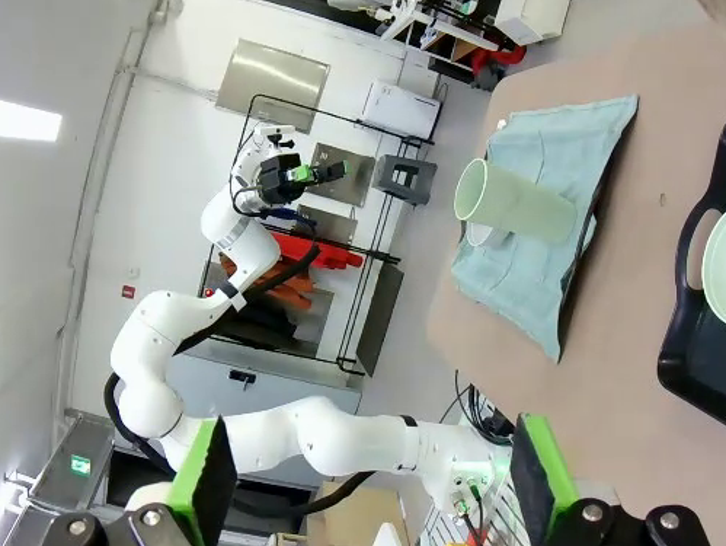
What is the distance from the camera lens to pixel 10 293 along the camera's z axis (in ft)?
9.429

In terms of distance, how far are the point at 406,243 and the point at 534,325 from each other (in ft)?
11.356

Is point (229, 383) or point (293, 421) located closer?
point (293, 421)

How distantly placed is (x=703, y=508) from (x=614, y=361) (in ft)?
0.719

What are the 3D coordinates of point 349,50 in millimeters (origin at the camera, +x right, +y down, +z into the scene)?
(-114, -1934, 4302)

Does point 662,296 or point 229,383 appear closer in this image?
point 662,296

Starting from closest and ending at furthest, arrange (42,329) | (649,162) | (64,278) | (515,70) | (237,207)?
(649,162) < (237,207) < (515,70) < (42,329) < (64,278)

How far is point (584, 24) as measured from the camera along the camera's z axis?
2301mm

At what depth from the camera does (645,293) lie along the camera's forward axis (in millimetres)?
545

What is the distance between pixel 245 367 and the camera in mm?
3959

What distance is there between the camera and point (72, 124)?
3349mm

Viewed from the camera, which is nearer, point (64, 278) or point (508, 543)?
point (508, 543)

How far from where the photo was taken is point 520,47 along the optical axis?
2.863m

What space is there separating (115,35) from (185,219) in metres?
1.732

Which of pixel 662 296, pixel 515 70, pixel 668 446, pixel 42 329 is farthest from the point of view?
pixel 42 329

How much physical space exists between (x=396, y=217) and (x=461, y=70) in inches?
59.75

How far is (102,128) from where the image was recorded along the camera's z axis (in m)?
4.078

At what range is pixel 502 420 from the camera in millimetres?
961

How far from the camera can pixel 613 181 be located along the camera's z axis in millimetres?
646

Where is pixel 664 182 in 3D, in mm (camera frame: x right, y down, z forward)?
(356, -109, 548)

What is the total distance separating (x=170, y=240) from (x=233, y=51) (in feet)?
5.802

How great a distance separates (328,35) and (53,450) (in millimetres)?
4531

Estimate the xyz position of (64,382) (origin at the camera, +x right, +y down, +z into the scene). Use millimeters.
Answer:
(-2857, 1028, 4414)
